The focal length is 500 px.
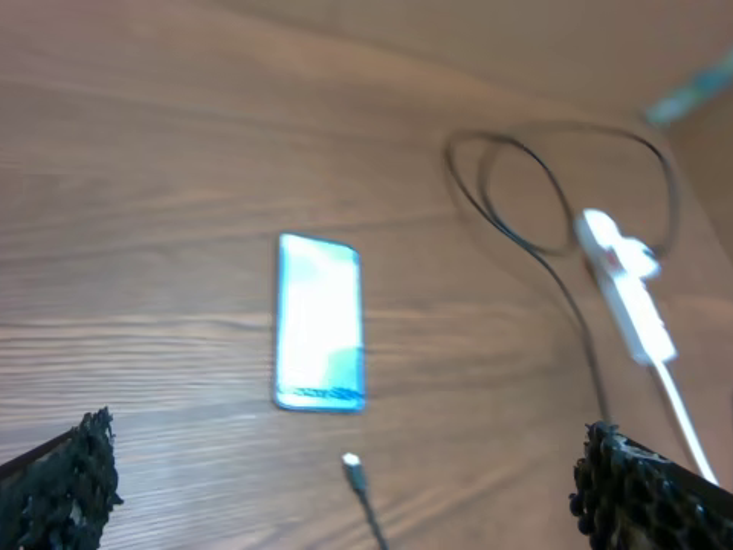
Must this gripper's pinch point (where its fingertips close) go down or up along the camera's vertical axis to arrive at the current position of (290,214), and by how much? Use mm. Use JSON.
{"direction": "up", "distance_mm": 91}

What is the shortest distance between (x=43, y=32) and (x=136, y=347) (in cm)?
29.2

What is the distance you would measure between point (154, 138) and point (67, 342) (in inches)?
7.62

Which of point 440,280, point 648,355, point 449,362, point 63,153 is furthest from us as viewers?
point 648,355

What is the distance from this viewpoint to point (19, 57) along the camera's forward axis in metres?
0.398

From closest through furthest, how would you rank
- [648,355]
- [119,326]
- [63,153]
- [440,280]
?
[119,326] < [63,153] < [440,280] < [648,355]

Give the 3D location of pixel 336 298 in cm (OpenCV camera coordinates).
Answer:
(-2.7, 2.1, 44.8)

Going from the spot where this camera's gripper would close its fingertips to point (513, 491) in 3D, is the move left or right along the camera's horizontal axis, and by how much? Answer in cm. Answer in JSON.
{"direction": "right", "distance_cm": 14.1}

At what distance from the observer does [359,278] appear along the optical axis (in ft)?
1.562

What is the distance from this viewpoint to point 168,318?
1.225 ft

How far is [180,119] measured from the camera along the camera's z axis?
1.474 feet

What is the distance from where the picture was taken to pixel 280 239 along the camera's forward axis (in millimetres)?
451

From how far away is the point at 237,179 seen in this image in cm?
45.4

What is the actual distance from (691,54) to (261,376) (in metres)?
0.887

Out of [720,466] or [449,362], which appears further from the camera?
[720,466]

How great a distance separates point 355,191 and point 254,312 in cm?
18.0

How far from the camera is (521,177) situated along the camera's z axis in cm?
68.2

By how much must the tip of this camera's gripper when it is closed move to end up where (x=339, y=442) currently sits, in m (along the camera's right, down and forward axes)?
(-0.019, 0.101, 0.305)

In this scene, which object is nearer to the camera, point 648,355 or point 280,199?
point 280,199

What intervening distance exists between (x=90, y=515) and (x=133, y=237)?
33.6cm

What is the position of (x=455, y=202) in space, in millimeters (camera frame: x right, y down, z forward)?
(105, -86, 592)

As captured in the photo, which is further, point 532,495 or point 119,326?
point 532,495

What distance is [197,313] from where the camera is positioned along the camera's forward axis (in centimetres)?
38.5

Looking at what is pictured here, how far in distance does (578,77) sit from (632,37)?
9.0cm

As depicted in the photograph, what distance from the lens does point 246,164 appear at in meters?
0.466

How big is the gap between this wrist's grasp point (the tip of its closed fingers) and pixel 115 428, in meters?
0.292

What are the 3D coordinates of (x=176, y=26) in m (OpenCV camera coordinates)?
(-0.192, -0.250, 0.493)
